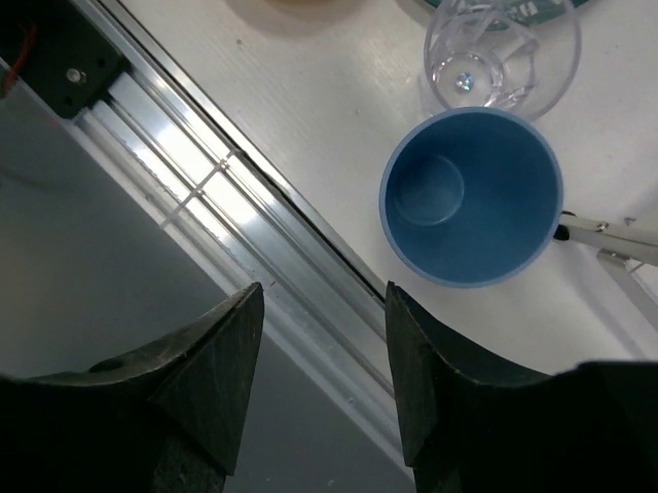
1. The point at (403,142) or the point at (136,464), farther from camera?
The point at (403,142)
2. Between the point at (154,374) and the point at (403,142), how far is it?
Around 15.5 centimetres
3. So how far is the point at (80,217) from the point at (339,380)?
Around 25.9 centimetres
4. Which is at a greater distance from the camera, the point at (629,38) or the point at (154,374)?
The point at (629,38)
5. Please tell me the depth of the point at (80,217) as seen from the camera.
Around 33.6 centimetres
